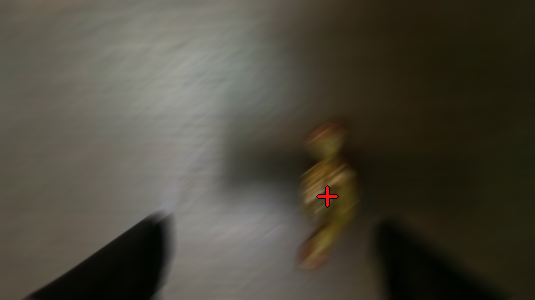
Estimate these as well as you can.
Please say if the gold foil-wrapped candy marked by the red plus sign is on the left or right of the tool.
right

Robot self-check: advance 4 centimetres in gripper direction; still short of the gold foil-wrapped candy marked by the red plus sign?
no

